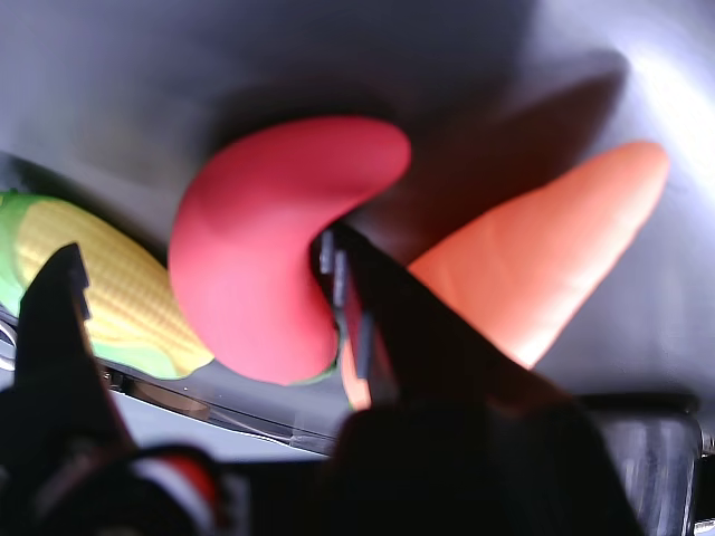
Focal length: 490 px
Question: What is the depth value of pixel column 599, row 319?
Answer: 16 cm

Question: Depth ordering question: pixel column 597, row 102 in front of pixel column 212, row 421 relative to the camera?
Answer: Yes

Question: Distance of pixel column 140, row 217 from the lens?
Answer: 15 cm

